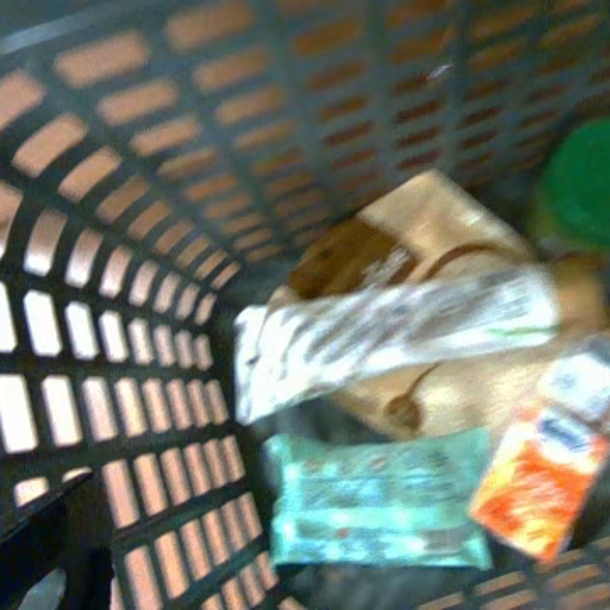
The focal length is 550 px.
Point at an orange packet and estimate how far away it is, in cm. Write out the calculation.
Location: (551, 454)
Endpoints: (508, 543), (571, 417)
Size in the image = sqrt((571 - 508)^2 + (543 - 417)^2) = 141 px
Actual size: about 8.0 cm
Distance = focal length * actual size / size in the image = 550 * 8.0 / 141 = 31.2 cm
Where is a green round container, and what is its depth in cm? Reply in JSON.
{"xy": [609, 188], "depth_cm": 30.0}
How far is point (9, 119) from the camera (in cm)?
17.8
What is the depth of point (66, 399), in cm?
21.6
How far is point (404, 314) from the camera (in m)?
0.318
